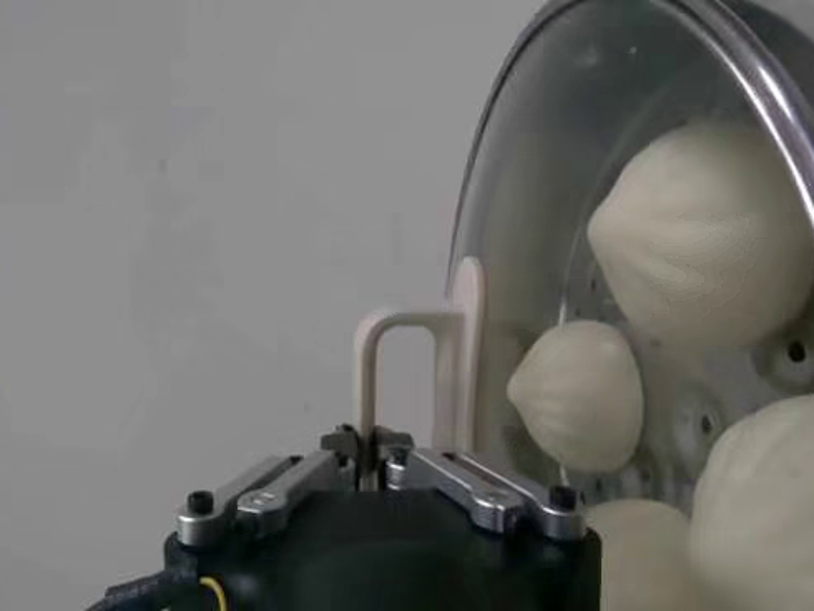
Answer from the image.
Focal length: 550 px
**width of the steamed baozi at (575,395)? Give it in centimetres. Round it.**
6 cm.

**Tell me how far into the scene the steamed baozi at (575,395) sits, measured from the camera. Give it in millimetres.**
255 mm.

